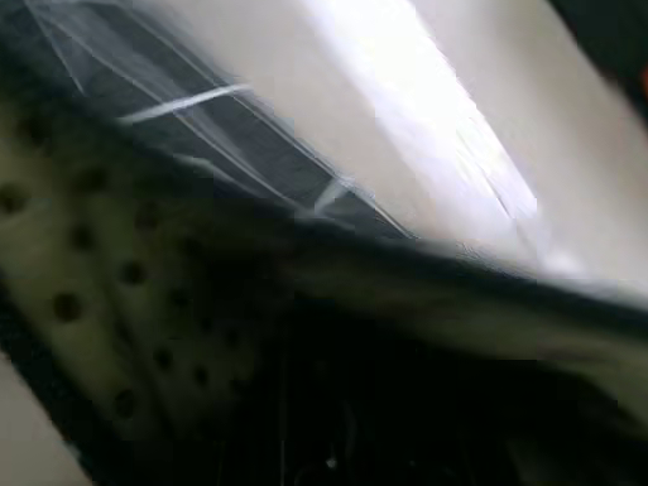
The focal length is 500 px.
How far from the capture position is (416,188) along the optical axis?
0.513 feet

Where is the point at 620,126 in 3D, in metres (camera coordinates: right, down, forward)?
(0.128, -0.050, 0.225)

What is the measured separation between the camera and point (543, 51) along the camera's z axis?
0.224m

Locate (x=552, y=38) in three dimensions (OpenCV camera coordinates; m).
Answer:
(0.100, -0.090, 0.228)

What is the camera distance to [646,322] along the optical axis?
0.067 meters

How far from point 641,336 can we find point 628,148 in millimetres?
184

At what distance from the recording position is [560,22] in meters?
0.228

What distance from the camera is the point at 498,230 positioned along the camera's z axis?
0.165 metres

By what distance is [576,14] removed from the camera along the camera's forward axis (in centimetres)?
22.5

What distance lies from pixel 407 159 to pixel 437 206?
0.058 ft

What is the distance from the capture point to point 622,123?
227 mm

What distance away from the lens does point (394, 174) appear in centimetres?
15.4

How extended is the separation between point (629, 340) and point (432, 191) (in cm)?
9.6

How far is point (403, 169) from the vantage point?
0.516 feet

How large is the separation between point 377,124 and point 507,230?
55mm

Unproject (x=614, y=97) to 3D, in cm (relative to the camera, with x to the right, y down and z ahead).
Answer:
(13.0, -6.5, 23.3)
